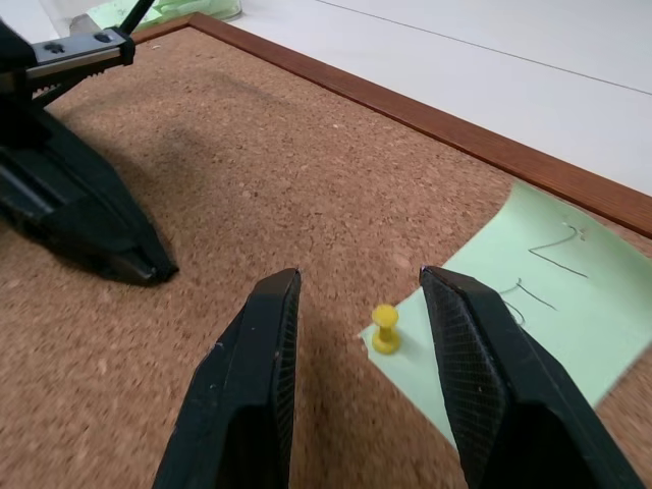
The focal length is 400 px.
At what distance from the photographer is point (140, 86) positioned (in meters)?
0.23

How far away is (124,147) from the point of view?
0.19 metres

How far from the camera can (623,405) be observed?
0.307 feet

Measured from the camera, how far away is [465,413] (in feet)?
0.24

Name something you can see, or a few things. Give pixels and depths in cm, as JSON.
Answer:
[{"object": "pale green note", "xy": [530, 296], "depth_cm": 11.5}, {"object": "yellow pushpin", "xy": [385, 328], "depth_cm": 10.1}]

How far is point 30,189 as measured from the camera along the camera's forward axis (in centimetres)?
11.6

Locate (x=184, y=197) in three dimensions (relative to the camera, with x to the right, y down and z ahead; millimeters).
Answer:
(-53, -18, 159)

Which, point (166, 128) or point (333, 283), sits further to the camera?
point (166, 128)

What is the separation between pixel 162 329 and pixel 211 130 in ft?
0.35

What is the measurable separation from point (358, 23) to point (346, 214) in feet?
0.73

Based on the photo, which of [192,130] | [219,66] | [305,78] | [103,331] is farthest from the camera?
[219,66]

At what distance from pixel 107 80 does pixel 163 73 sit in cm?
3.4

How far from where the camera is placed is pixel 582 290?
114mm

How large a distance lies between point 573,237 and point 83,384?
153 mm

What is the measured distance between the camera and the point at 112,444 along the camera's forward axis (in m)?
0.10

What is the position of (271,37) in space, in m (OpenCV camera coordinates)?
(-0.036, -0.154, 0.298)

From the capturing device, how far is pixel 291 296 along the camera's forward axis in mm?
86

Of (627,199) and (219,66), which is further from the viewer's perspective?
(219,66)
